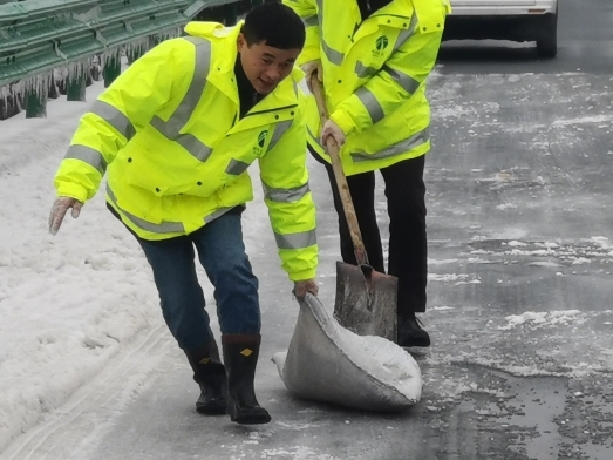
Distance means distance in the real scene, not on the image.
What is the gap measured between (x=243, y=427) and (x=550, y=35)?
40.6ft

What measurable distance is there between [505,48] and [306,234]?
13.7 meters

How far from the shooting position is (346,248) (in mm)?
6417

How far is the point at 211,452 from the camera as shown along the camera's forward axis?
4.93 metres

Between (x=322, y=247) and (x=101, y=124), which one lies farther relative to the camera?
(x=322, y=247)

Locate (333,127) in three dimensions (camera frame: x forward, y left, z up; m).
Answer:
(5.64, -0.09, 0.36)

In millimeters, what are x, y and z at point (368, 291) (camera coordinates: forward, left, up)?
(5811, -223, -221)

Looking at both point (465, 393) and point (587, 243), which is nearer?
point (465, 393)

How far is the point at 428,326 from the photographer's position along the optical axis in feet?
21.3

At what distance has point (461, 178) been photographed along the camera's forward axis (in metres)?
10.1

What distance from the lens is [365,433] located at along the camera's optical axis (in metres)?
5.12

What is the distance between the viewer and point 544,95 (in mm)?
14056

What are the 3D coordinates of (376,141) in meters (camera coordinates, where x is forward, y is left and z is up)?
(6.05, -0.26, 0.33)

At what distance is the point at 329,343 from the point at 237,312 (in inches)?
13.8

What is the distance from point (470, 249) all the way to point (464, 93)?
6.54m

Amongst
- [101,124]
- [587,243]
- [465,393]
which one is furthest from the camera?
[587,243]

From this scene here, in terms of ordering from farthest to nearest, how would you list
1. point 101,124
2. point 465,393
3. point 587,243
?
point 587,243
point 465,393
point 101,124

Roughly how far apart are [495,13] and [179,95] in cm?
1231

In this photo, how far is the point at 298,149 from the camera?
5100mm

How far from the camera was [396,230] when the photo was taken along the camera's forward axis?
20.7ft

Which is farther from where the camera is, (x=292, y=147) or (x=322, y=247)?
(x=322, y=247)

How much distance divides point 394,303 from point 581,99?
8.24 metres

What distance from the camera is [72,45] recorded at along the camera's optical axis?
477 inches
